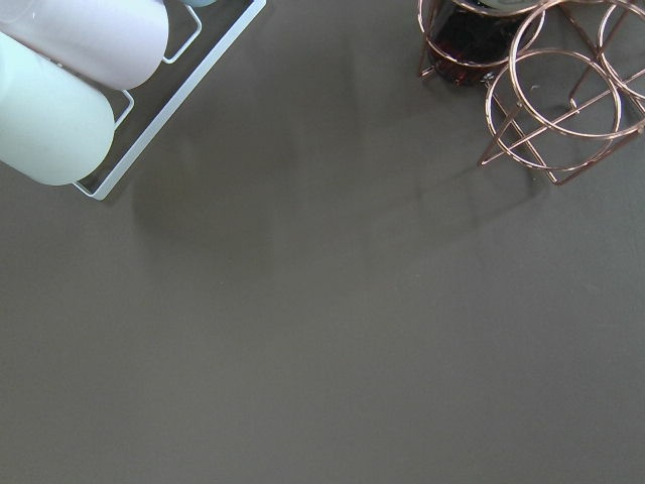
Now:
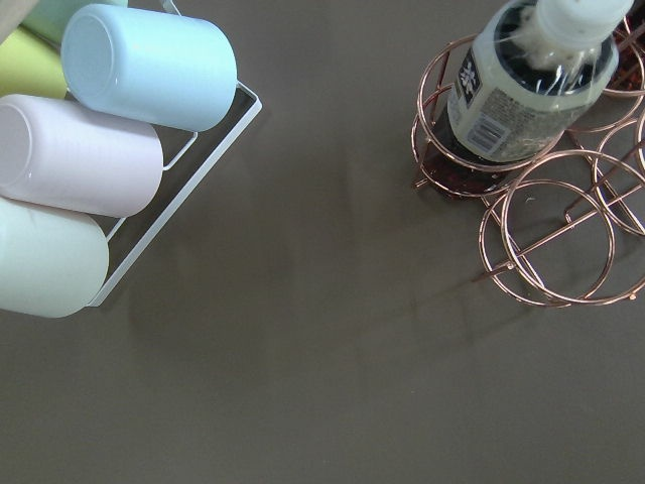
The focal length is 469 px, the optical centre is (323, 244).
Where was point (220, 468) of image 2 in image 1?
[225, 354]
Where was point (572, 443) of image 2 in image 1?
[578, 321]
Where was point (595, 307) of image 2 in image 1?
[600, 190]
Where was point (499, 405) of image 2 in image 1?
[504, 287]
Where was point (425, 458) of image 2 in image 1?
[431, 339]
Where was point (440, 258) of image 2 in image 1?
[445, 146]
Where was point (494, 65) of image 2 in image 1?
out of view
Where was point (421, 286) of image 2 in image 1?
[426, 174]
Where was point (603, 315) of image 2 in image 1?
[608, 198]
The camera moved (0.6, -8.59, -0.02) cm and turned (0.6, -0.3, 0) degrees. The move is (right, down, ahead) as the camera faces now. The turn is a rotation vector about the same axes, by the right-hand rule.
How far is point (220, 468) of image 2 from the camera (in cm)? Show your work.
Same point in image 1: (225, 354)
Lens distortion: small
With the camera's turn undone = (225, 354) rotated by (-0.6, 0.3, 0) degrees = (227, 359)
Parallax in y = 359 - 468 = -109 px
Pixels from centre = 359 - 244 = 115 px
Depth = (focal length * move down - pixels from centre * move ahead) / parallax = (469 * (-8.59) - 115 * (-0.02)) / (-109) = (-4028.71 - (-2.3)) / (-109) = -4026.41 / (-109) = 36.9 cm
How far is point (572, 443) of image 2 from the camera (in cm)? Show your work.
Same point in image 1: (578, 321)
Lens distortion: small
With the camera's turn undone = (578, 321) rotated by (-0.6, 0.3, 0) degrees = (582, 326)
Parallax in y = 326 - 443 = -117 px
Pixels from centre = 326 - 244 = 82 px
Depth = (focal length * move down - pixels from centre * move ahead) / parallax = (469 * (-8.59) - 82 * (-0.02)) / (-117) = (-4028.71 - (-1.64)) / (-117) = -4027.07 / (-117) = 34.4 cm
